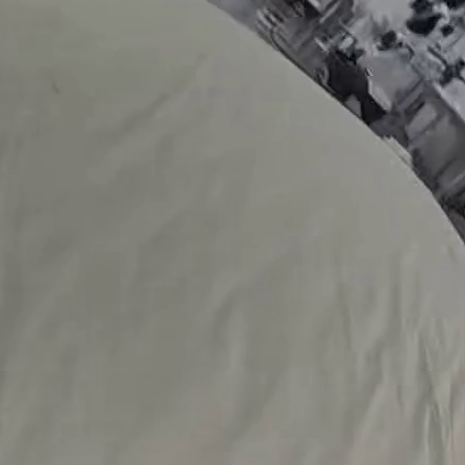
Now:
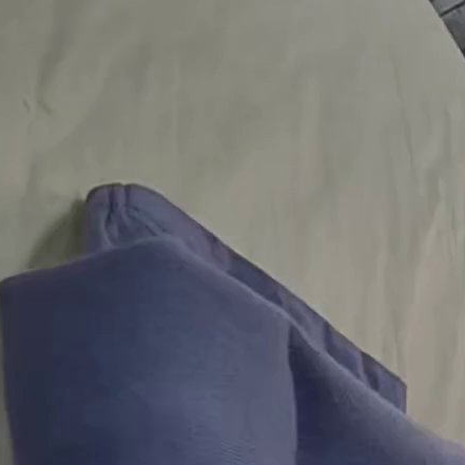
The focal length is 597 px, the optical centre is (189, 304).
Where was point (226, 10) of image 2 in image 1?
[149, 276]
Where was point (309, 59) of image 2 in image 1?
[235, 290]
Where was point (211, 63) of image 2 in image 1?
[134, 338]
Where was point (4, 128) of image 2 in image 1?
out of view
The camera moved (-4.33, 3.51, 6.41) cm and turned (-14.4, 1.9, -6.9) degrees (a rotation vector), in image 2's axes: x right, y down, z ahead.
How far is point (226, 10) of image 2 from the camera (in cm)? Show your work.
Same point in image 1: (149, 276)
Lens distortion: too large to triangulate
Depth by eye ≈ 25.7 cm
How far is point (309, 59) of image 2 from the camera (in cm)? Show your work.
Same point in image 1: (235, 290)
Lens distortion: too large to triangulate
Depth by eye ≈ 31.7 cm
